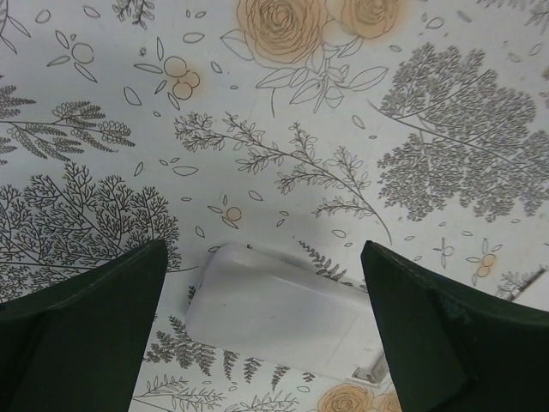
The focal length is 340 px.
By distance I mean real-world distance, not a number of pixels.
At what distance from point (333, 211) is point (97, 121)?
121 millimetres

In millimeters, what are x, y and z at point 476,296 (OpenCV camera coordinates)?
(54, 23, 86)

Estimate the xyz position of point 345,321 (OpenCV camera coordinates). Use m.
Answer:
(0.045, 0.065, 0.195)

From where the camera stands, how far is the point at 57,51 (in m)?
0.135

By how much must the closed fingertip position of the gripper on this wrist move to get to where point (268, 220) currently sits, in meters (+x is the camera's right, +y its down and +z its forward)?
(0.001, -0.012, 0.025)

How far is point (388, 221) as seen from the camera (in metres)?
0.187

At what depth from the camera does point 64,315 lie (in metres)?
0.076

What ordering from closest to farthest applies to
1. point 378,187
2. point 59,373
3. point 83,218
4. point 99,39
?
1. point 59,373
2. point 99,39
3. point 83,218
4. point 378,187

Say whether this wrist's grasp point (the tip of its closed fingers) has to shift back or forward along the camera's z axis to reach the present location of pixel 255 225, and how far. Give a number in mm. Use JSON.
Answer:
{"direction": "forward", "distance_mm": 24}

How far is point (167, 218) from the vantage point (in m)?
0.164

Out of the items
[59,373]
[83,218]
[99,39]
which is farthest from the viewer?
[83,218]

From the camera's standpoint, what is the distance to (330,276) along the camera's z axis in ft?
0.629

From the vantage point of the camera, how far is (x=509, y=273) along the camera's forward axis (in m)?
0.215

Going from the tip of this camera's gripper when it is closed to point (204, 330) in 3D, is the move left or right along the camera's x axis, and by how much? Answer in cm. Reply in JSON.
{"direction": "left", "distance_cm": 3.3}

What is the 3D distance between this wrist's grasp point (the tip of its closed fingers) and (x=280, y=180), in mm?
38

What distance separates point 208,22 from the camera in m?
0.141

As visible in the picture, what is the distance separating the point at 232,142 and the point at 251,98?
22 mm

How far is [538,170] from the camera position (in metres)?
0.194

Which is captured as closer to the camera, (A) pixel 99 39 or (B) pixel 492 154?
(A) pixel 99 39

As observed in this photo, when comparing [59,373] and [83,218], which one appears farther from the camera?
[83,218]

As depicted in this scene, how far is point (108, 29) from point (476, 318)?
0.159 meters

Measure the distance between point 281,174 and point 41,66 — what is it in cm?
11.2

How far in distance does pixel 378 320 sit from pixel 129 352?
0.298ft

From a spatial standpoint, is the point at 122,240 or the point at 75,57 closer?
the point at 75,57

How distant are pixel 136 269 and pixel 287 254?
8.6 cm

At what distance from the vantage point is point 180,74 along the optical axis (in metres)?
0.145

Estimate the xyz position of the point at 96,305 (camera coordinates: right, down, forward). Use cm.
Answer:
(-4.6, 2.6, 9.0)
